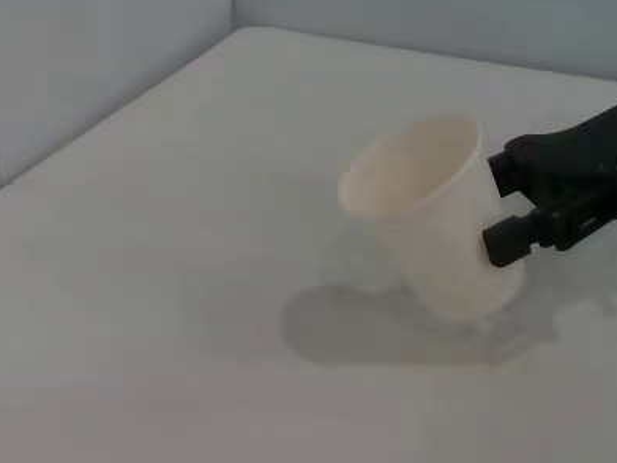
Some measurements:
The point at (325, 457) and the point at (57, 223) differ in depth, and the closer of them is the point at (325, 457).
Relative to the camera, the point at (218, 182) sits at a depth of 0.665 m.
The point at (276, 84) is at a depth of 0.836 m.
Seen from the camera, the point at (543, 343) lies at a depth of 0.522 m.
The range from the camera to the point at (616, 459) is 0.445 m.
